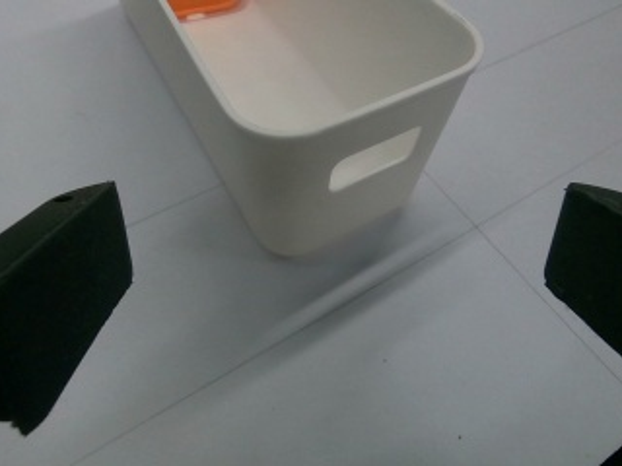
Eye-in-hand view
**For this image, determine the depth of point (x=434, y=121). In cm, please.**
16.0

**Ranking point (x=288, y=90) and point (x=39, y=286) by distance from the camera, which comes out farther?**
point (x=288, y=90)

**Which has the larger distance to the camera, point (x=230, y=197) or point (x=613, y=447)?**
point (x=230, y=197)

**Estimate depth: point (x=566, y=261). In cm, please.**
8.3

